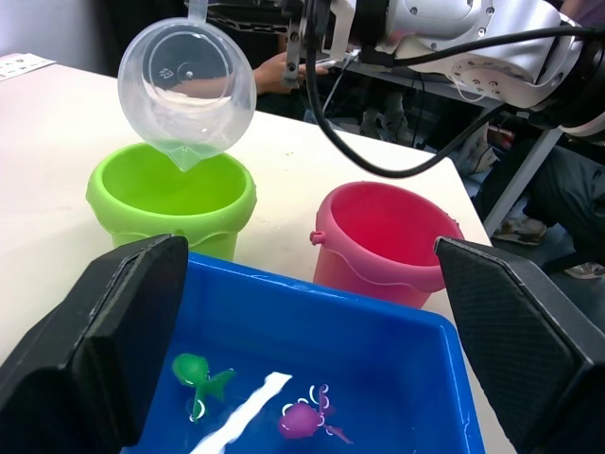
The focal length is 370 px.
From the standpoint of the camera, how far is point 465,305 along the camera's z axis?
3.28 inches

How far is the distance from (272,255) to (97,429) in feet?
1.008

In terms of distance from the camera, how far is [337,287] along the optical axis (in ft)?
0.889

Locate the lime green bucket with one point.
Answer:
[171,199]

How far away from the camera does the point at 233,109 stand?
271 millimetres

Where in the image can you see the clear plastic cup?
(187, 84)

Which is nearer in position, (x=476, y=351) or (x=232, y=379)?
(x=476, y=351)

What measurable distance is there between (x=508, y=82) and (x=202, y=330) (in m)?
0.277

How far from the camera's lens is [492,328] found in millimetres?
72

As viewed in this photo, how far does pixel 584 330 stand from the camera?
0.190 feet

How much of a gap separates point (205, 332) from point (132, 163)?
154 millimetres

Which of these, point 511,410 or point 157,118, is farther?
point 157,118

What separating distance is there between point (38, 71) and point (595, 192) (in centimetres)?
134.8

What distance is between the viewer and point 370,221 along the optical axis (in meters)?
0.345

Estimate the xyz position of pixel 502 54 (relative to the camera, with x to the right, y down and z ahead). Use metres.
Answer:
(0.134, -0.112, 0.243)

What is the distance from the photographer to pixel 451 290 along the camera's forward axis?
0.300ft

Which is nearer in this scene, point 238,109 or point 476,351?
point 476,351

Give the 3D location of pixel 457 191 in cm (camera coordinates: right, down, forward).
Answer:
(24.8, -5.2, 58.6)

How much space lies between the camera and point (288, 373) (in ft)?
0.822
